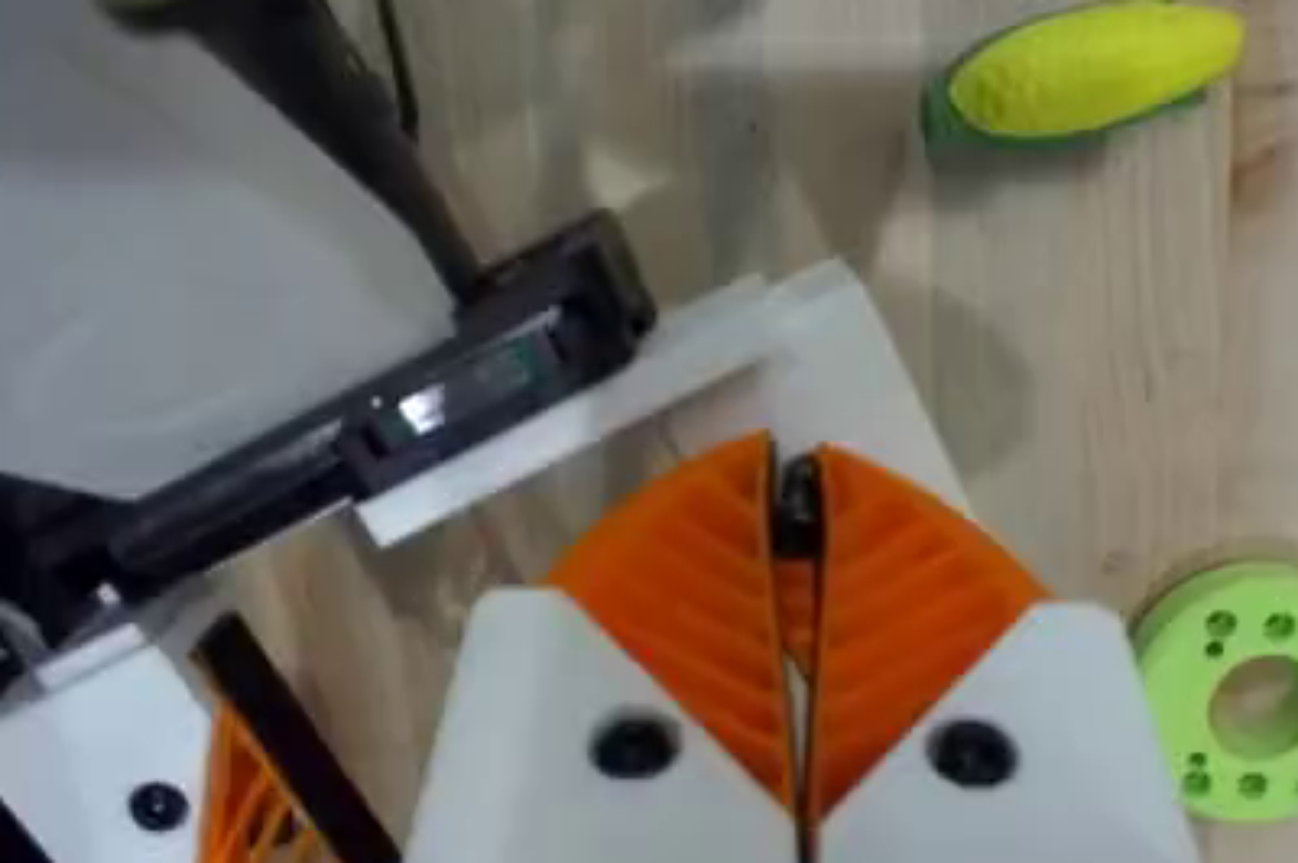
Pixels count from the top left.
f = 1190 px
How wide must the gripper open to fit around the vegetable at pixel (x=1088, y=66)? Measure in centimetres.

around 3.7 cm

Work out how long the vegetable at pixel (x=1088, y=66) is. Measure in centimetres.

around 9.1 cm

